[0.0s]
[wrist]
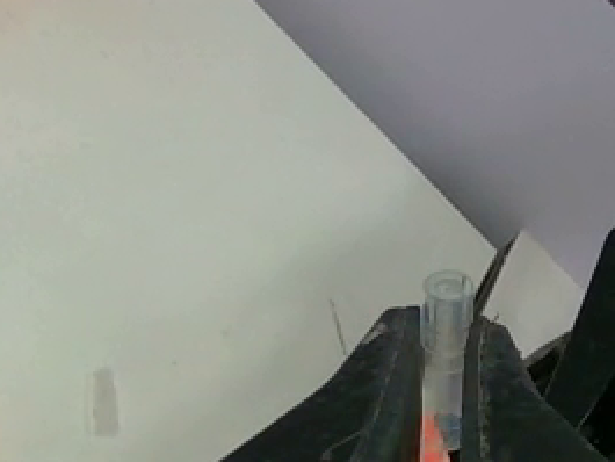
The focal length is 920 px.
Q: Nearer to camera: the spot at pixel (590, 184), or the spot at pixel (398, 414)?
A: the spot at pixel (398, 414)
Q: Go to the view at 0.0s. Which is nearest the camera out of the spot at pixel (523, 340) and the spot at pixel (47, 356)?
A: the spot at pixel (47, 356)
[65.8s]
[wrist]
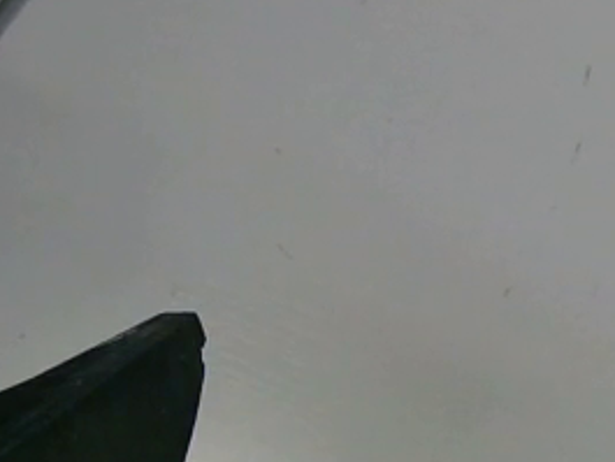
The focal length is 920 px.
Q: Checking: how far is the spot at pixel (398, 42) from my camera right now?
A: 0.527 meters
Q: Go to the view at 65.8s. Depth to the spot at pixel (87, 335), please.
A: 0.435 meters
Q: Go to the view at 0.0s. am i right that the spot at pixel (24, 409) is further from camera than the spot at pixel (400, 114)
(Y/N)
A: N
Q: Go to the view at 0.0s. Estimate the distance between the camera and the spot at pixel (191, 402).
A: 0.479 meters
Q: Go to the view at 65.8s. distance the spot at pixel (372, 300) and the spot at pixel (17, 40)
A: 0.223 meters
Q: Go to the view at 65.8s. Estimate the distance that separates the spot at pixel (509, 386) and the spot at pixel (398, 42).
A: 0.208 meters
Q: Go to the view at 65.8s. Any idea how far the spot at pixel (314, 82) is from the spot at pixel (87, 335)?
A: 0.180 meters
